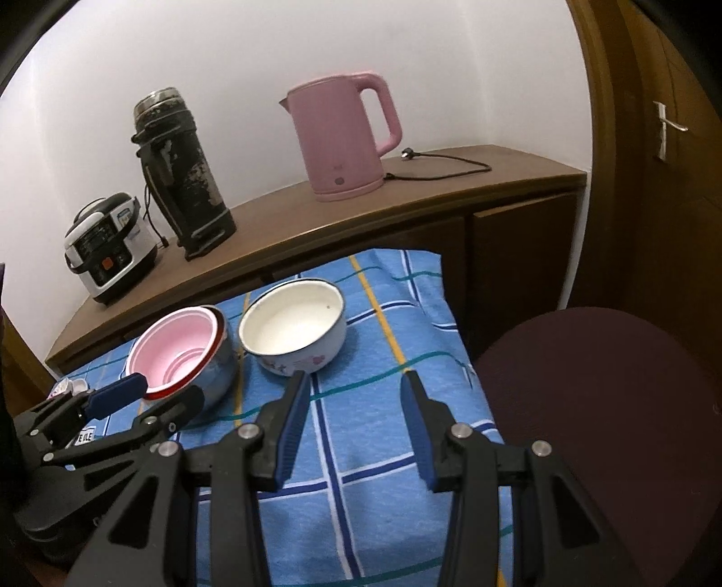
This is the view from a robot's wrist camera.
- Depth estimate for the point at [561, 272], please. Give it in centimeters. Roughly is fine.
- The camera is 57cm from the point at [561, 272].
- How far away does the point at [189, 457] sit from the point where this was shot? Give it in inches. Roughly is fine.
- Close to 3in.
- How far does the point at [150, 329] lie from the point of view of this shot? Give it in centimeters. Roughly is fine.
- The camera is 25cm from the point at [150, 329].
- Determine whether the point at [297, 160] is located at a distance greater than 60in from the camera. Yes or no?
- no
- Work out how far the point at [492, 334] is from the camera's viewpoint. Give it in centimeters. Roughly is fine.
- About 59cm from the camera.
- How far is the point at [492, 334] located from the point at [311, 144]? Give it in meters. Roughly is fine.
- I'd say 0.56m.
